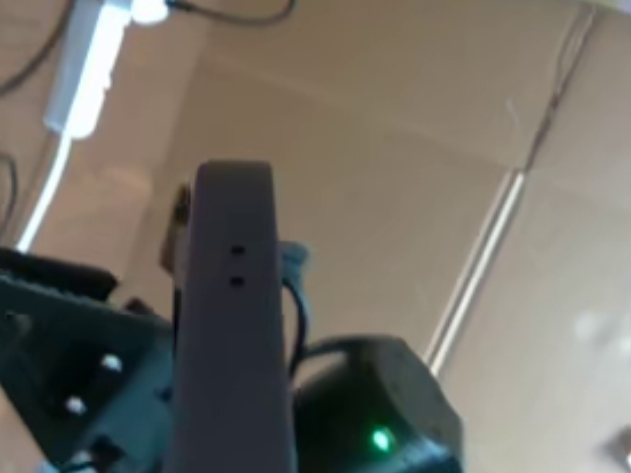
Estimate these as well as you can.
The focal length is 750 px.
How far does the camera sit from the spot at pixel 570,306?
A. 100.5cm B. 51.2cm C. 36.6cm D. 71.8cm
A. 100.5cm
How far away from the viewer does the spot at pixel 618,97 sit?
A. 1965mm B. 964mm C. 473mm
B. 964mm
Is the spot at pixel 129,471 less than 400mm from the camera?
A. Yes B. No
A. Yes
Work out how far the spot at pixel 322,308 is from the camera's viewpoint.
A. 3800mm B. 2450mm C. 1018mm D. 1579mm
C. 1018mm
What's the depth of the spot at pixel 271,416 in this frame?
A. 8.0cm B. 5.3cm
A. 8.0cm
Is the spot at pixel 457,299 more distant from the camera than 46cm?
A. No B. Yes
B. Yes
